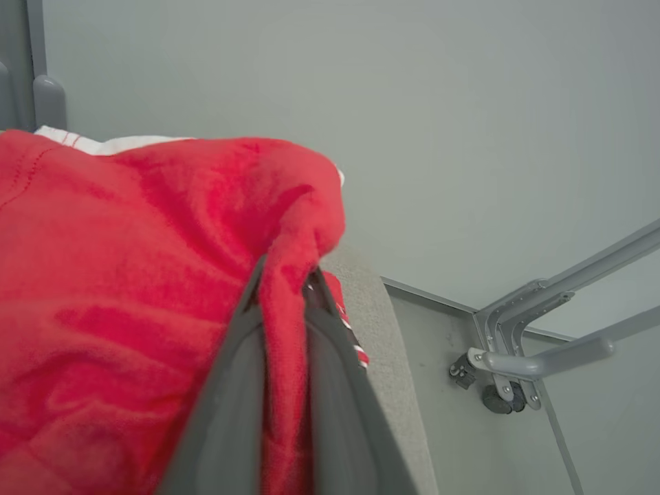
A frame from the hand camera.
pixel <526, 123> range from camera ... 21.7 in.
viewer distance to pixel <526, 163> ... 24.2 in.
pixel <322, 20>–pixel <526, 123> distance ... 14.0 in.
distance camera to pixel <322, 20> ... 15.8 in.
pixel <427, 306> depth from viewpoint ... 33.1 in.
